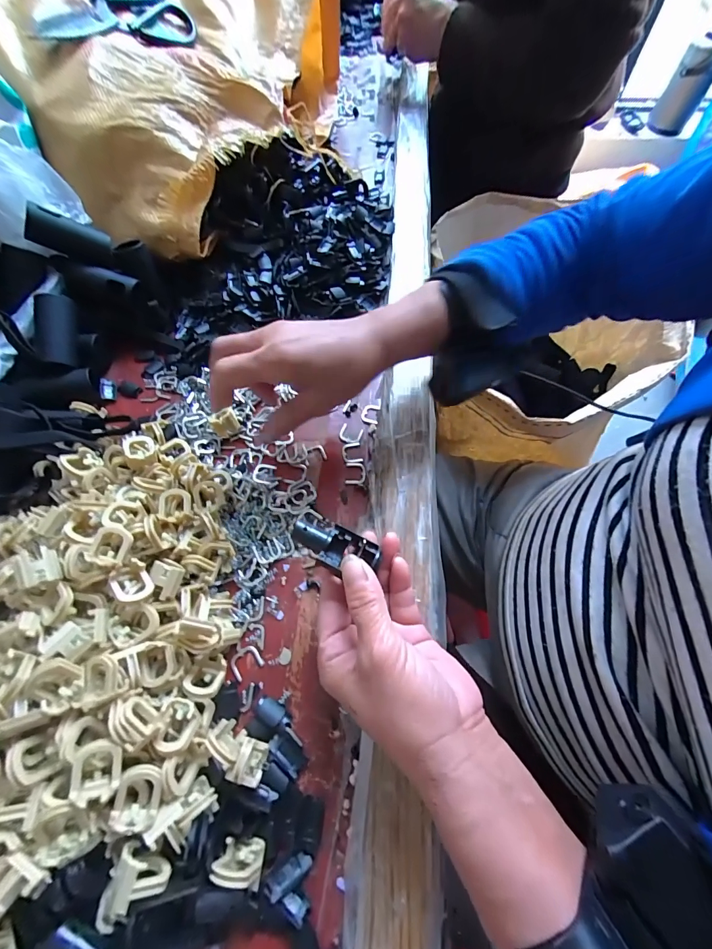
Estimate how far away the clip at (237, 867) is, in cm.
19.3
